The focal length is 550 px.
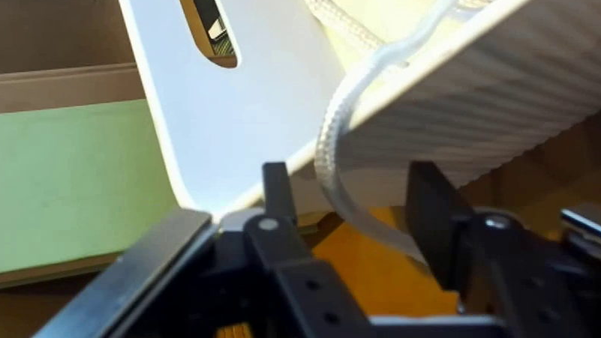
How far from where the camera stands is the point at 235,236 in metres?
0.131

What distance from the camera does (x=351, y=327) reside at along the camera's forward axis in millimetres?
87

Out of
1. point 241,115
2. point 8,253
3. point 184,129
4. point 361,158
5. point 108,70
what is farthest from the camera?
point 108,70

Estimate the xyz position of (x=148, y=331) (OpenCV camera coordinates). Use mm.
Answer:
(-28, 30, 100)

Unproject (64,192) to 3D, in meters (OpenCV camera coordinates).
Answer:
(-0.138, 0.014, 0.313)

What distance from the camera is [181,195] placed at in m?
0.210

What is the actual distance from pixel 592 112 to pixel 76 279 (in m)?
0.293

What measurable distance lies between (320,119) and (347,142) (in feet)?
0.440

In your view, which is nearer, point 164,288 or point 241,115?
point 164,288

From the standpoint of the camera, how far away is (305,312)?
0.298 ft

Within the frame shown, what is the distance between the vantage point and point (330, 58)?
349mm

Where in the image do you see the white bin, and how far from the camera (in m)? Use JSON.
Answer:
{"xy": [264, 110], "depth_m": 0.276}

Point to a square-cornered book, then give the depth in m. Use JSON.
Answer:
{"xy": [58, 189], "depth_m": 0.313}

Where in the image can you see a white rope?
(331, 158)

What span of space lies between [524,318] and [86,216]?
10.65 inches

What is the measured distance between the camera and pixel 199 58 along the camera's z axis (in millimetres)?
262

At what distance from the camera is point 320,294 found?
0.095 m

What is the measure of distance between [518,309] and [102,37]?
0.415 m

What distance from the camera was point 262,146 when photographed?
25.9 cm
